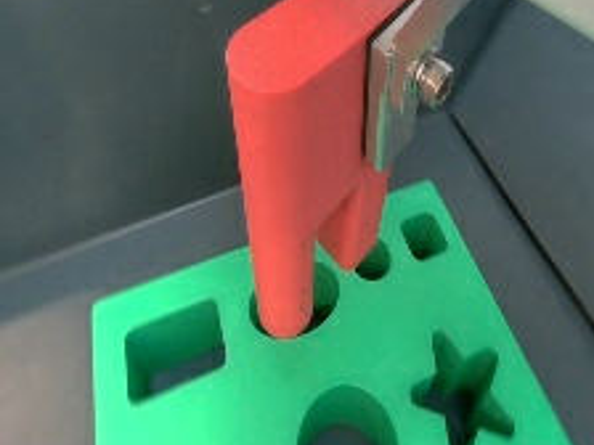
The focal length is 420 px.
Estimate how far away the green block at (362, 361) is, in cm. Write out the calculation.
True size ≈ 24.4 cm
Opposite edges: (94, 361), (526, 361)
Size in pixels = 526 − 94 = 432 px
Depth = focal length × true size / size in pixels = 420 × 24.4 / 432 = 23.7 cm
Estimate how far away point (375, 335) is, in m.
0.243
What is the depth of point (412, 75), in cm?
11.4
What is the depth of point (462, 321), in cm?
25.0
